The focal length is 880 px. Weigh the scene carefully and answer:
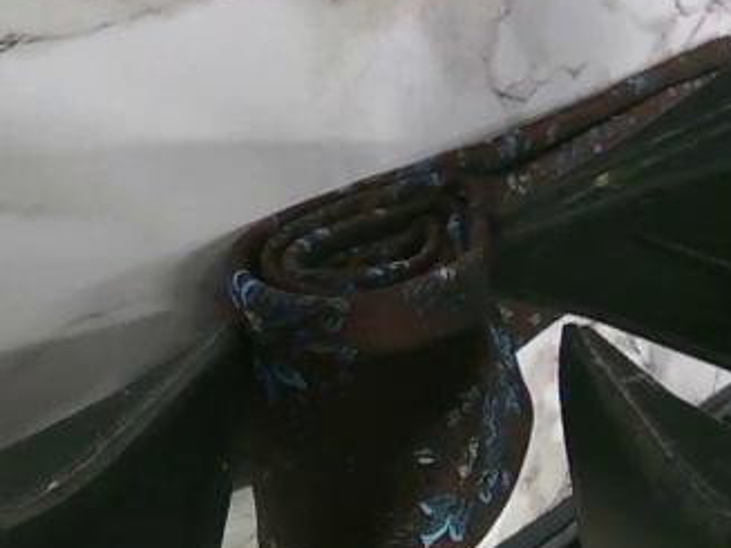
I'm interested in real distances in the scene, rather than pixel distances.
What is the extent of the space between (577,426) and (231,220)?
3.06 inches

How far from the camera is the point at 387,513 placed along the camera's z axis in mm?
145

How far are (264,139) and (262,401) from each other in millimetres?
54

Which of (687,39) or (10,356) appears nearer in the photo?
(10,356)

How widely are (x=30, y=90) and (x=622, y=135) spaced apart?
189 mm

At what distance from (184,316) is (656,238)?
92 millimetres

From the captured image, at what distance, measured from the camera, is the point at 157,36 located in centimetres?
14.8

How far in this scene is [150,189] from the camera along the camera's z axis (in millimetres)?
153

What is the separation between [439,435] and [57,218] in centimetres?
7.0

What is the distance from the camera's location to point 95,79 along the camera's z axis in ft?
0.460

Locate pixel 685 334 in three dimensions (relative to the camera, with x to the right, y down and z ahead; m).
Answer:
(0.067, 0.013, 0.179)

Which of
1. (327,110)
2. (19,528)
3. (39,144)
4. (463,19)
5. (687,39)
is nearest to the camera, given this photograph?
(19,528)

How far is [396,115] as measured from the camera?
20.2cm

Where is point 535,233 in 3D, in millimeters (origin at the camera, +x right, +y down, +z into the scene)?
(34, -8, 172)

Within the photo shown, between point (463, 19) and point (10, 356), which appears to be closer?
point (10, 356)

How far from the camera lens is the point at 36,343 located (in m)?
0.143

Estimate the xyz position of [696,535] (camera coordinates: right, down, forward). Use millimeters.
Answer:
(26, 21, 68)

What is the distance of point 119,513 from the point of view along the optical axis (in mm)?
92

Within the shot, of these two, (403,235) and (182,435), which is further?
(403,235)

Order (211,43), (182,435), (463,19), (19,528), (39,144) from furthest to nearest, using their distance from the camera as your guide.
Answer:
(463,19) > (211,43) > (39,144) > (182,435) > (19,528)

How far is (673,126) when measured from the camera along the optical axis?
16.6 centimetres

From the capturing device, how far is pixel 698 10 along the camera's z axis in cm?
34.1
